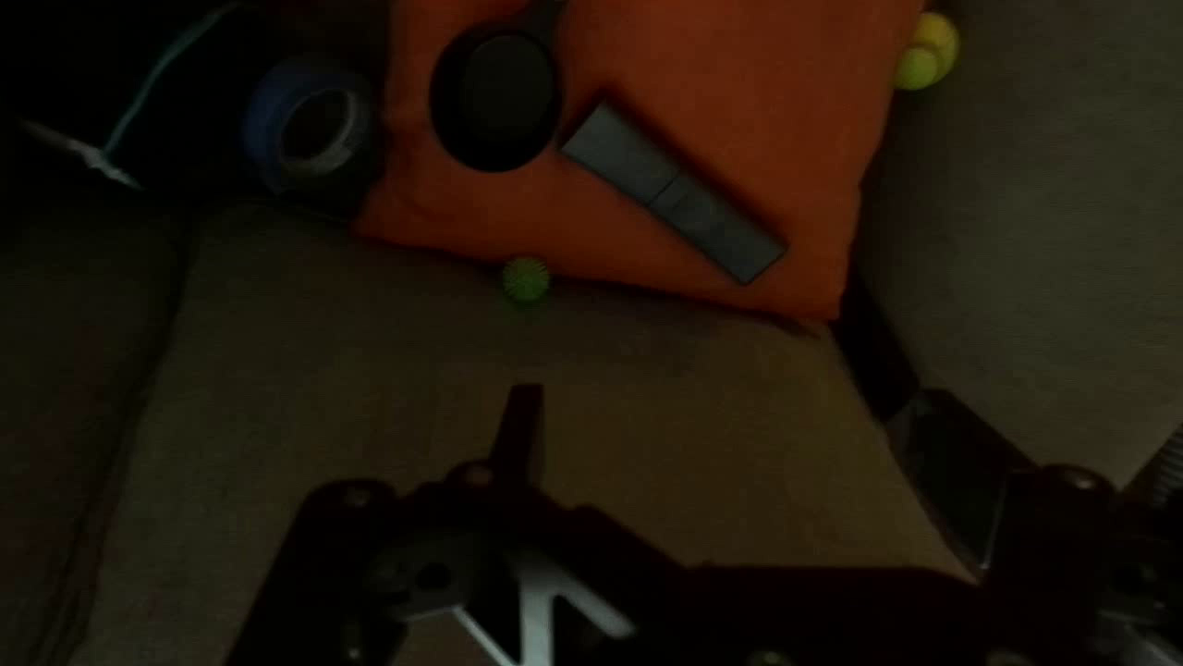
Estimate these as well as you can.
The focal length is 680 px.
<question>open gripper how much for the green spiky ball? Round it.</question>
<answer>4 cm</answer>
<question>What's the depth of the green spiky ball in this frame? Round it.</question>
<answer>54 cm</answer>
<question>distance between the green spiky ball at pixel [525, 278] and the blue tape roll at pixel [310, 125]? Round it.</question>
<answer>21 cm</answer>
